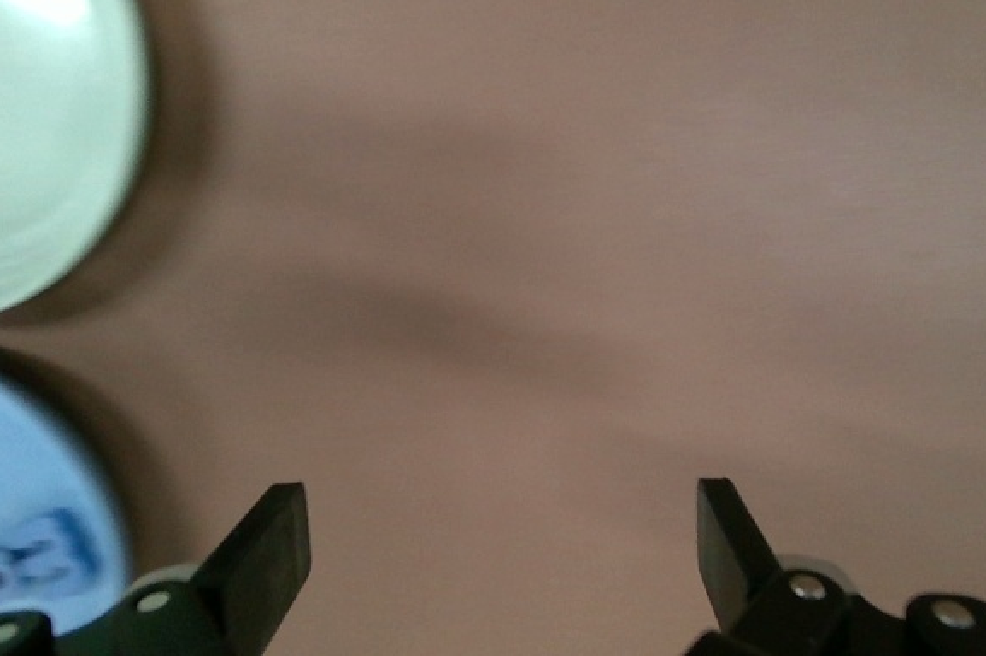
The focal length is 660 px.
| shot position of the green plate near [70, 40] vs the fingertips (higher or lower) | higher |
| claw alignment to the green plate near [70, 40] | left: 17.2 cm and up: 12.9 cm |
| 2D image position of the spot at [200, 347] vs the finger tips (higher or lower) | higher |
